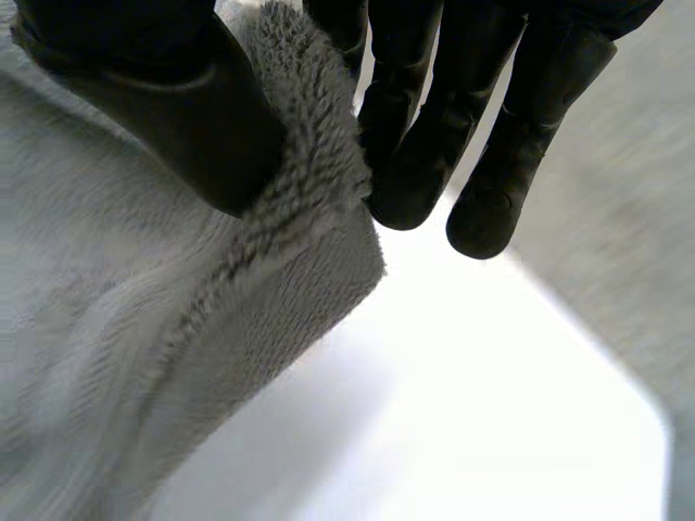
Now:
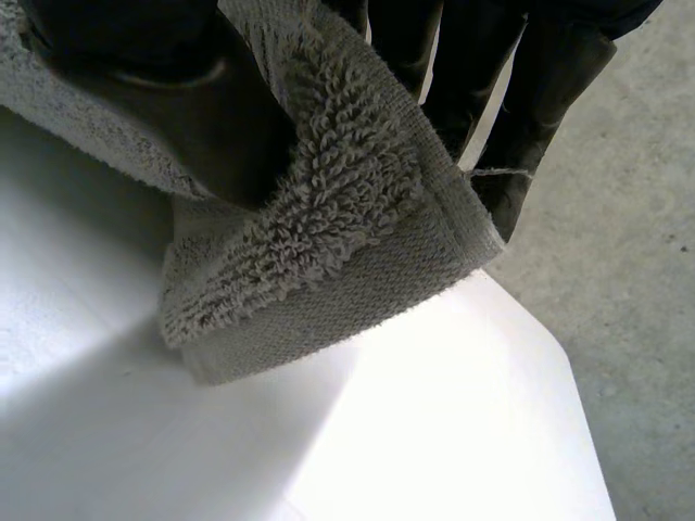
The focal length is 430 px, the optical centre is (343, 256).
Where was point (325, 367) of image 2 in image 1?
[344, 454]
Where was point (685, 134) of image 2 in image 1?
out of view
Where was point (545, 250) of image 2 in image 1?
[653, 316]
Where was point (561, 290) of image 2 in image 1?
[671, 361]
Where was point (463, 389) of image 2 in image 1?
[490, 476]
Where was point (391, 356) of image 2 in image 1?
[416, 442]
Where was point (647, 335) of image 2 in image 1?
out of view
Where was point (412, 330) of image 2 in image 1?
[449, 413]
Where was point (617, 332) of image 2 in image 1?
out of view
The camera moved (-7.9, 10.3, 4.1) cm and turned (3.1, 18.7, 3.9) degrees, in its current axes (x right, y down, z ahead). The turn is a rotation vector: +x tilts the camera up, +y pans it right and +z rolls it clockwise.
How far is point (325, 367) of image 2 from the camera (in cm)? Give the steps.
Same point in image 1: (344, 454)
Lens distortion: small
With the camera's turn undone = (344, 454) rotated by (-3.1, -18.7, -3.9) degrees = (212, 498)
Parallax in y = 498 - 367 = 131 px
Pixels from centre = 498 - 256 = 242 px
Depth = (focal length * move down - pixels from centre * move ahead) / parallax = (430 * 10.3 - 242 * 4.1) / 131 = (4429 - 992.2) / 131 = 3436.8 / 131 = 26.2 cm
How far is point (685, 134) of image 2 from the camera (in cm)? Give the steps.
Same point in image 1: out of view, so can't triangulate
Depth by eye ≈ 53.8 cm
